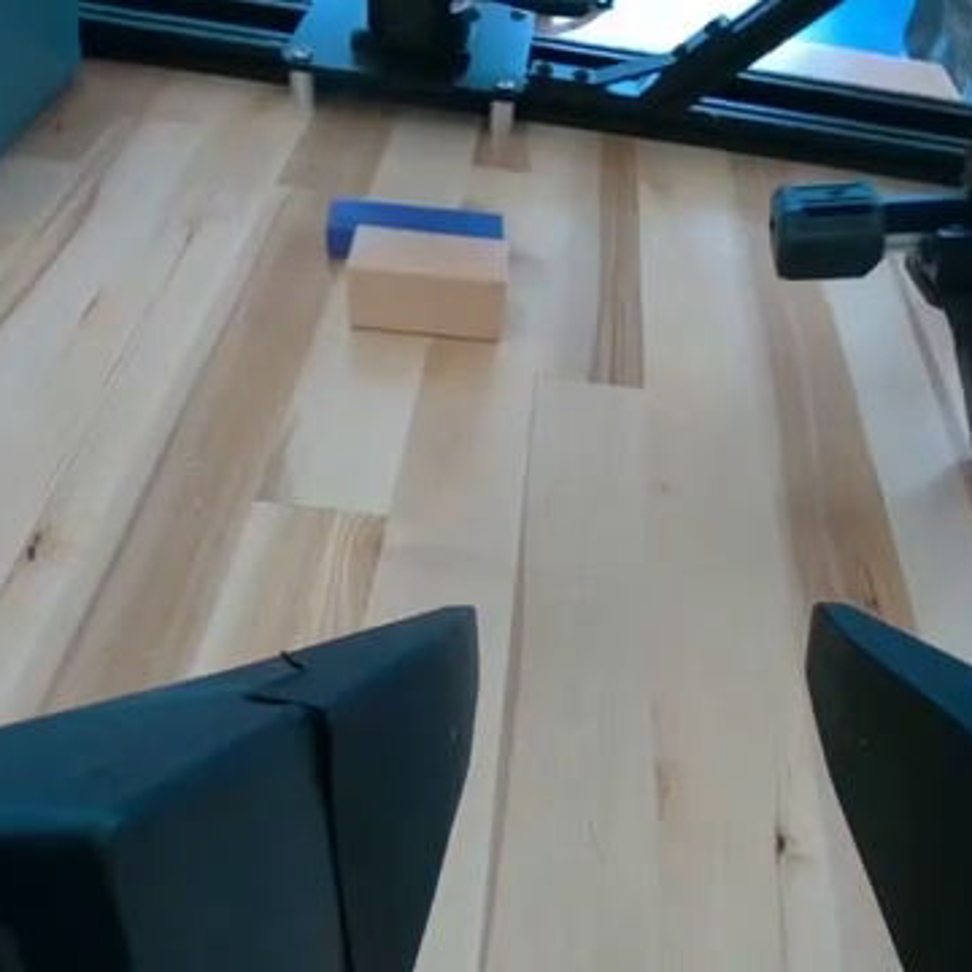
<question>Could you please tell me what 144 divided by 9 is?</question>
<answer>16</answer>
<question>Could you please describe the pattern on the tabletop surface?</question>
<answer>Wood grain in light and darker planks</answer>
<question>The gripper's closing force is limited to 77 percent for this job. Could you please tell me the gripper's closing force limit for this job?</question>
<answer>77 percent</answer>
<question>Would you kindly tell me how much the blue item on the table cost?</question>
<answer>I can't tell its price from the photo.</answer>
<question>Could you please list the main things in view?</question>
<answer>Two blocks, gripper fingers, wooden tabletop, black metal frame</answer>
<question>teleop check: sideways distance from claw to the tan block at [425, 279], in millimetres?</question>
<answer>left: 64 millimetres</answer>
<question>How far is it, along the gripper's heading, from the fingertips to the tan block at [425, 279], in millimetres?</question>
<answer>approx. 249 millimetres</answer>
